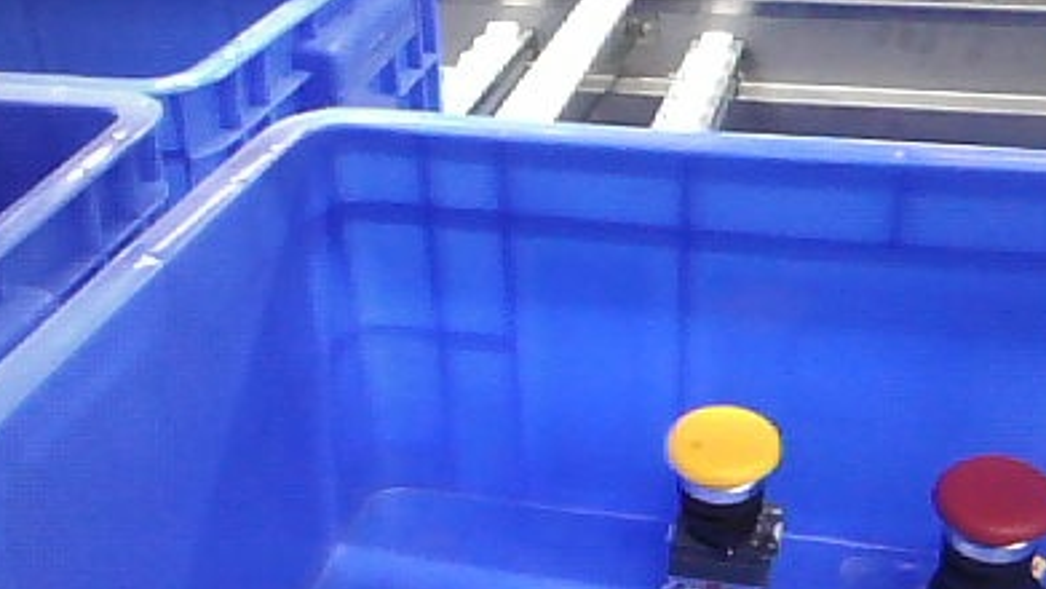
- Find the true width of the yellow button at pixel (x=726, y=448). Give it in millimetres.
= 36
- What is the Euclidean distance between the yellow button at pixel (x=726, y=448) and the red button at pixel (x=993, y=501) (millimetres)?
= 83
